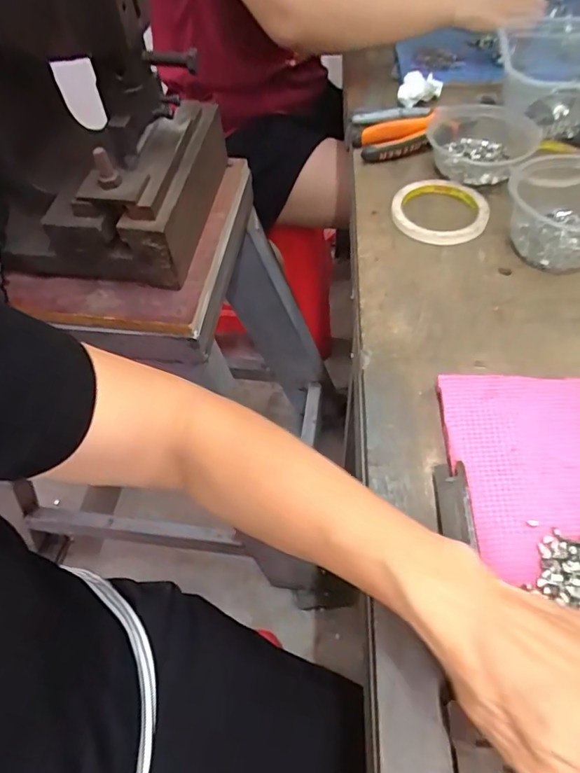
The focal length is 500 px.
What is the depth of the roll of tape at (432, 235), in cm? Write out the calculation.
Edge pixels: (390, 212), (490, 212)
Actual size ≈ 10.4 cm
Size in the image = 490 - 390 = 100 px
Depth = focal length * actual size / size in the image = 500 * 10.4 / 100 = 52.0 cm
